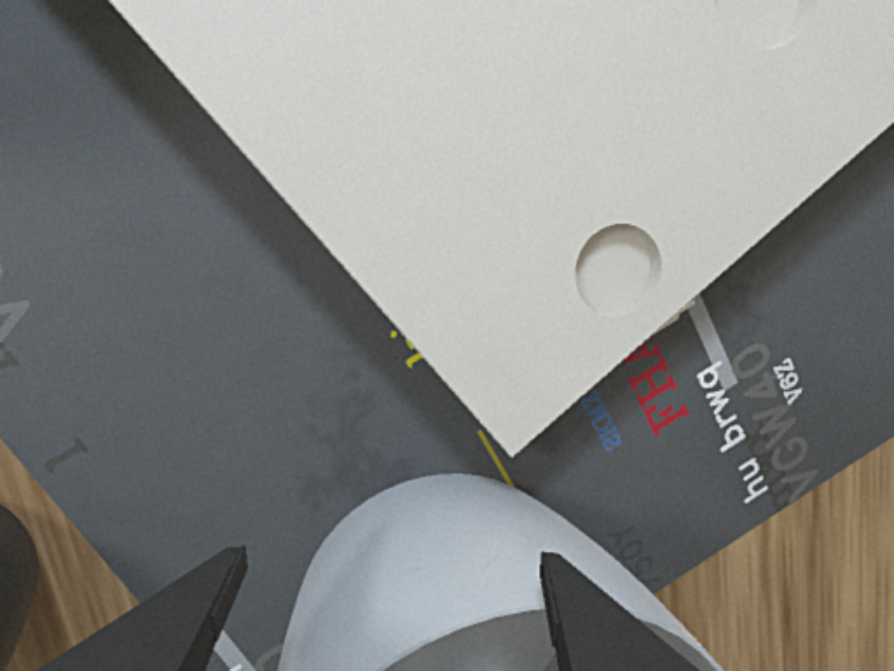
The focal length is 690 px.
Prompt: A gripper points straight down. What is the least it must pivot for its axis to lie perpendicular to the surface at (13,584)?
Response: 85°

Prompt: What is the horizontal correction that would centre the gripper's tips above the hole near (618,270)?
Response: 9.1 cm

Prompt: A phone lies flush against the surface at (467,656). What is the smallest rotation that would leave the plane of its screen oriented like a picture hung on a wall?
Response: 90°

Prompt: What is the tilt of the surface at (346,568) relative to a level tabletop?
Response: 83°

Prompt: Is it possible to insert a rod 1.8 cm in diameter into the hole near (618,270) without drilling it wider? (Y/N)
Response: Y

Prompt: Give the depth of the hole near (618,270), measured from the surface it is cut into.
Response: 0.7 cm

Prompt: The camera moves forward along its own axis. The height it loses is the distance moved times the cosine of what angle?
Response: 18°

